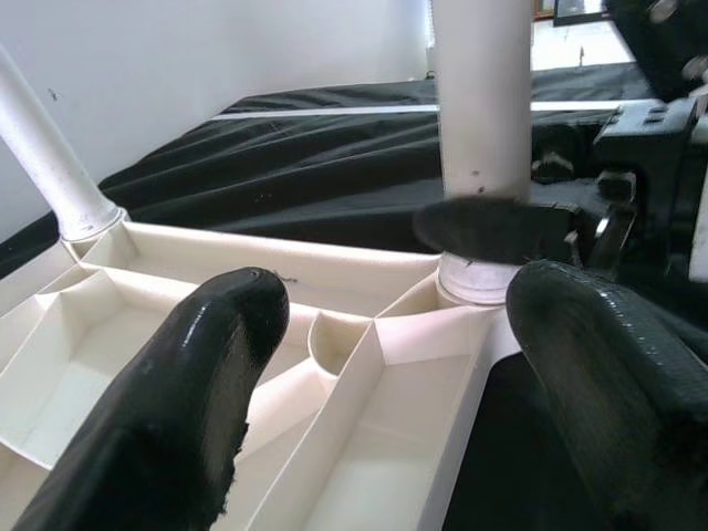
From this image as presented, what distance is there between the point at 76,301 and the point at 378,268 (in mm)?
206

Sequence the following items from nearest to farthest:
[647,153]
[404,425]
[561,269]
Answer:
[561,269] < [647,153] < [404,425]

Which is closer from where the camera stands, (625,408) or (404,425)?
(625,408)

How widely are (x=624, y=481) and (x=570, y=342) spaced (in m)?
0.022

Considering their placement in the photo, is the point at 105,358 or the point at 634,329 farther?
the point at 105,358

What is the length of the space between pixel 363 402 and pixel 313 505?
0.048 m

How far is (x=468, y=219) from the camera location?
0.171 meters

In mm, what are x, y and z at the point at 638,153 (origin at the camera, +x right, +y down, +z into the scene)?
(89, -36, 144)

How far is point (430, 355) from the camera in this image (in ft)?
0.714

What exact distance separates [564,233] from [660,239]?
0.110 ft

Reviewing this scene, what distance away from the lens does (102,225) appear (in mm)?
345

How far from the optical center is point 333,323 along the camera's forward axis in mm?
225

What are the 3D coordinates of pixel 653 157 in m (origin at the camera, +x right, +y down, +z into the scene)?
(0.093, -0.034, 0.142)

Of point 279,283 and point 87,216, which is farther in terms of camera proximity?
point 87,216

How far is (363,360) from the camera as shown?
0.206 meters

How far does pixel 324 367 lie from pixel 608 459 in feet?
0.545

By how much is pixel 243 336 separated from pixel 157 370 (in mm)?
18

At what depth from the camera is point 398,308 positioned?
0.221 meters

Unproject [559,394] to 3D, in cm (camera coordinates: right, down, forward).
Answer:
(3.6, 2.3, 8.0)

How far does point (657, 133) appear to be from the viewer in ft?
0.455

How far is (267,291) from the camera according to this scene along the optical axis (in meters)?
0.090

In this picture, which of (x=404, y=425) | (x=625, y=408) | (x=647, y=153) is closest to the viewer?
(x=625, y=408)

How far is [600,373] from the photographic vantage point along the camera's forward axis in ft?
0.222
